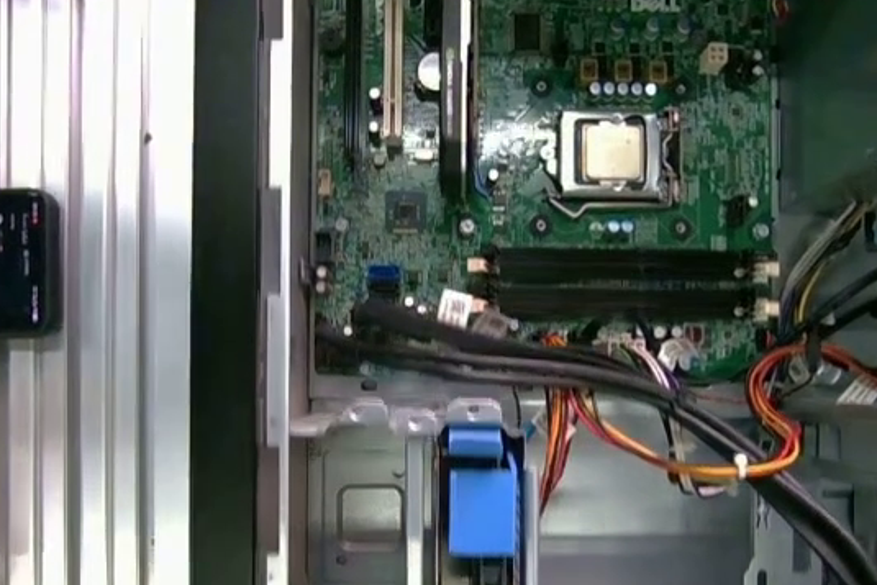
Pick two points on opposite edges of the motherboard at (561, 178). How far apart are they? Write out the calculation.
Actual size: about 24.5 cm
Endpoints: (314, 173), (774, 183)
Apparent size = sqrt((774 - 314)^2 + (183 - 173)^2) = 460 px
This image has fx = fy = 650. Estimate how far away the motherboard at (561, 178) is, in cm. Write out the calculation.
Depth = focal length * actual size / apparent size = 650 * 24.5 / 460 = 34.6 cm
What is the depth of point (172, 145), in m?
0.359
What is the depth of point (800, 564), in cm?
30.0
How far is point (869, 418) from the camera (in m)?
0.266
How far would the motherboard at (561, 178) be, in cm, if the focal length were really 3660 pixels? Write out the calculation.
Depth = focal length * actual size / apparent size = 3660 * 24.5 / 460 = 194.9 cm
